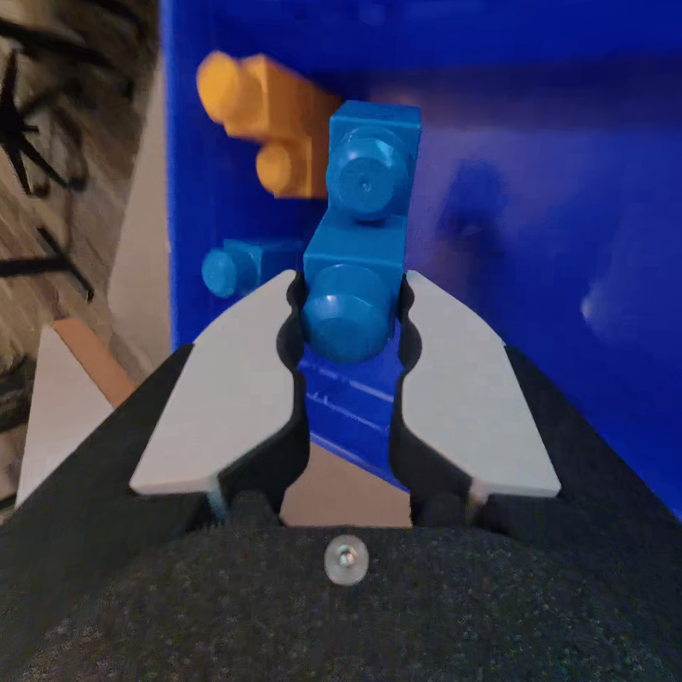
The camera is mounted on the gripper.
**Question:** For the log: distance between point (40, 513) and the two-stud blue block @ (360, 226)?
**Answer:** approx. 4.3 in

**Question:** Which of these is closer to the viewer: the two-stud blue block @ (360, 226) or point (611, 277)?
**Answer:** the two-stud blue block @ (360, 226)

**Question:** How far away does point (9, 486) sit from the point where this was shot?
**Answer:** approx. 133.9 in

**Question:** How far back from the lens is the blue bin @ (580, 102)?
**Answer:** approx. 6.7 in

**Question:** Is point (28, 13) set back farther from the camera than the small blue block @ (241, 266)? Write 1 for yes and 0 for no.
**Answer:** 1

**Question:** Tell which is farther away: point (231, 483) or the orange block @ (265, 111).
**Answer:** the orange block @ (265, 111)

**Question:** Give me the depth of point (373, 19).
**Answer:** approx. 6.5 in

